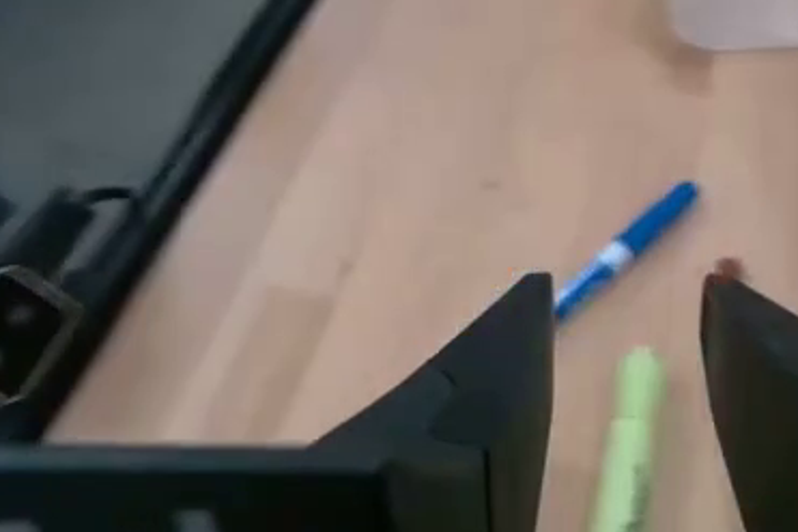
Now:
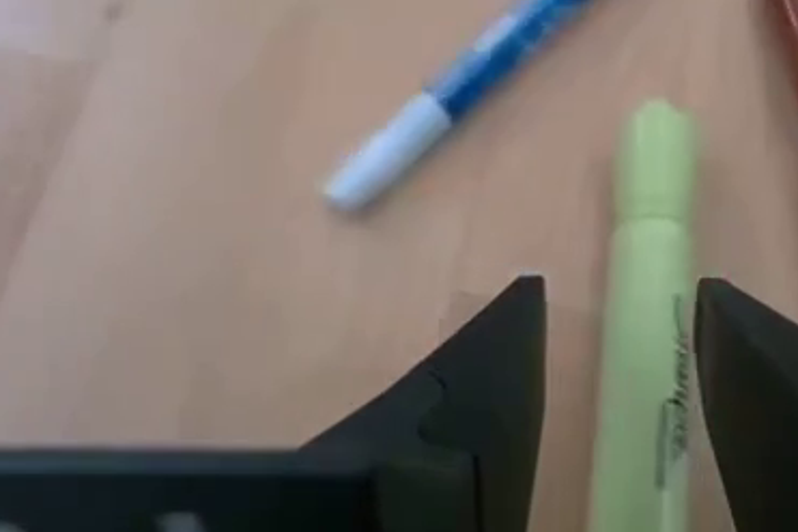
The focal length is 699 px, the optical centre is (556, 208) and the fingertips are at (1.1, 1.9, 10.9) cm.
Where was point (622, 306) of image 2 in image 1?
[609, 467]
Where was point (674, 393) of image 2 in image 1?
[631, 521]
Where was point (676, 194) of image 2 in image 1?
[647, 405]
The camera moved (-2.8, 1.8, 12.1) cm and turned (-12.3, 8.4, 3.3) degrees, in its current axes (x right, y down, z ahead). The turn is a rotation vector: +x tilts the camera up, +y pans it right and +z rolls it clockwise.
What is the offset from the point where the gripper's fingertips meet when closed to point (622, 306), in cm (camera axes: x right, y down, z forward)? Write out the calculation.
In image 1: (609, 467)
Lens distortion: small
With the camera's turn undone = (609, 467) rotated by (12.3, -8.4, -3.3) degrees = (516, 306)
Disparity in x = 516 - 622 = -106 px
Pixels from centre = 516 - 556 = -40 px
Depth = (focal length * move right - pixels from centre * move ahead) / disparity = (699 * (-2.8) - (-40) * 12.1) / (-106) = (-1957.2 - (-484)) / (-106) = -1473.2 / (-106) = 13.9 cm
Right of the camera = (x - centre x) * depth / focal length = (622 - 556) * 13.9 / 699 = 1.3 cm
Down from the camera = (y - centre y) * depth / focal length = (306 - 208) * 13.9 / 699 = 1.9 cm
From the fingertips = (right, down, depth) - fingertips = (1.3, 1.9, 13.9) - (1.1, 1.9, 10.9) = (0.2, 0.0, 3.0) cm
Would the fingertips close on that exact spot? no
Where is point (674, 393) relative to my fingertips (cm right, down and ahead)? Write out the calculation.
In image 1: (631, 521)
Lens distortion: small
With the camera's turn undone = (631, 521) rotated by (12.3, -8.4, -3.3) degrees = (539, 351)
Disparity in x = 539 - 674 = -135 px
Pixels from centre = 539 - 556 = -17 px
Depth = (focal length * move right - pixels from centre * move ahead) / disparity = (699 * (-2.8) - (-17) * 12.1) / (-135) = (-1957.2 - (-205.7)) / (-135) = -1751.5 / (-135) = 13.0 cm
Right of the camera = (x - centre x) * depth / focal length = (674 - 556) * 13.0 / 699 = 2.2 cm
Down from the camera = (y - centre y) * depth / focal length = (393 - 208) * 13.0 / 699 = 3.4 cm
From the fingertips = (right, down, depth) - fingertips = (2.2, 3.4, 13.0) - (1.1, 1.9, 10.9) = (1.1, 1.5, 2.1) cm
Would the fingertips close on that exact spot? no
